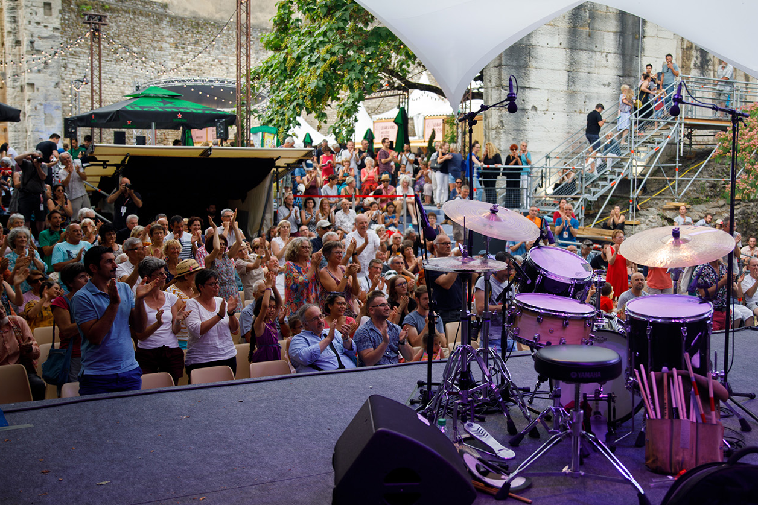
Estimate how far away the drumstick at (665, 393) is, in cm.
373.8
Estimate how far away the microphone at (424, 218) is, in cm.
426.0
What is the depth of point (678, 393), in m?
3.709
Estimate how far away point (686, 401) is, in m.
3.709
